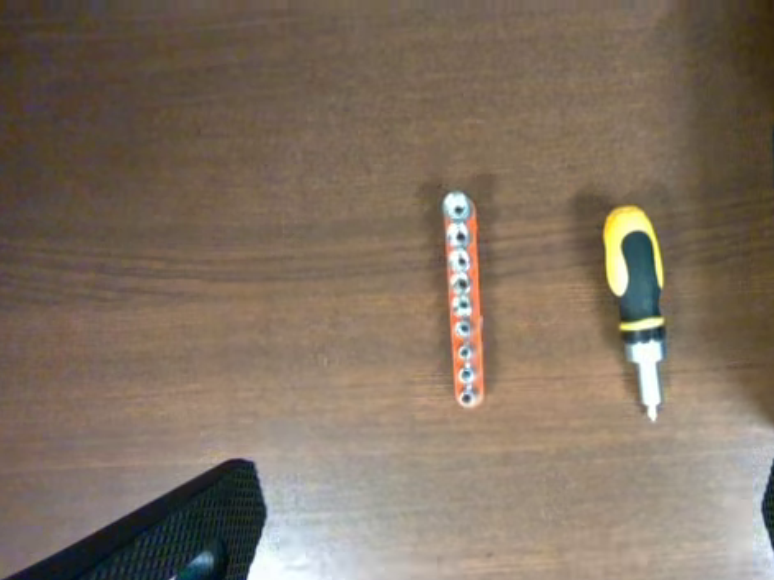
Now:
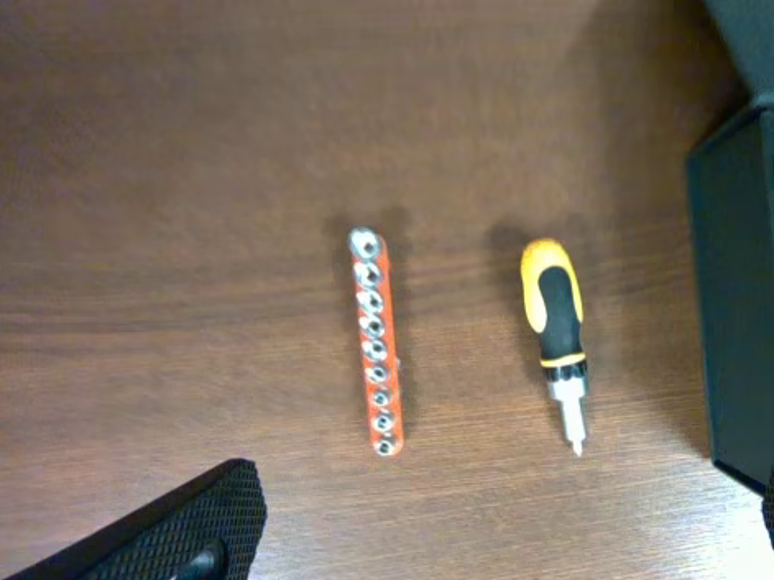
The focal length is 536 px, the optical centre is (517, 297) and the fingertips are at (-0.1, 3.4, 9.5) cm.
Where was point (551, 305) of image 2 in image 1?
[633, 269]
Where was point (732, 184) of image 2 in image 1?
out of view
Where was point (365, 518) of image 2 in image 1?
[445, 466]
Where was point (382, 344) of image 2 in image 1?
[468, 300]
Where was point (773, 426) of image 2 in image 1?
out of view
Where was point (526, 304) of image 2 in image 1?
[608, 269]
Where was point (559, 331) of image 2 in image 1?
[639, 294]
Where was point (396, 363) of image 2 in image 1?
[480, 321]
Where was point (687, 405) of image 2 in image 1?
[766, 378]
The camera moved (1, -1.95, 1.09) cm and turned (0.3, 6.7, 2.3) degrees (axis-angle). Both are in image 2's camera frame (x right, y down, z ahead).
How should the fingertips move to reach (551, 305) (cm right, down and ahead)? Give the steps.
Match in image 1: (633, 269)
Lens distortion: small
With the camera's turn undone = (633, 269) rotated by (-0.3, -6.7, -2.3) degrees = (568, 269)
Parallax in y = 269 - 305 = -36 px
Pixels from centre = 269 - 297 = -28 px
Depth = (focal length * move down - pixels from centre * move ahead) / parallax = (536 * (-1.95) - (-28) * 1.09) / (-36) = (-1045.2 - (-30.52)) / (-36) = -1014.68 / (-36) = 28.2 cm
Right of the camera = (x - centre x) * depth / focal length = (551 - 517) * 28.2 / 536 = 1.8 cm
Down from the camera = (y - centre y) * depth / focal length = (305 - 297) * 28.2 / 536 = 0.4 cm
Offset = (right, down, depth) - fingertips = (1.8, 0.4, 28.2) - (-0.1, 3.4, 9.5) = (1.9, -3.0, 18.7) cm
Is that point where the fingertips would close? no
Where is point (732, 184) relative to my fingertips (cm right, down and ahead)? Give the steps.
Match in image 1: out of view, so can't triangulate
Depth ~ 26.8 cm
Right of the camera = (x - centre x) * depth / focal length = (732 - 517) * 26.8 / 536 = 10.8 cm
Down from the camera = (y - centre y) * depth / focal length = (184 - 297) * 26.8 / 536 = -5.7 cm
Offset = (right, down, depth) - fingertips = (10.8, -5.7, 26.8) - (-0.1, 3.4, 9.5) = (10.9, -9.1, 17.3) cm
Is that point where the fingertips would close? no
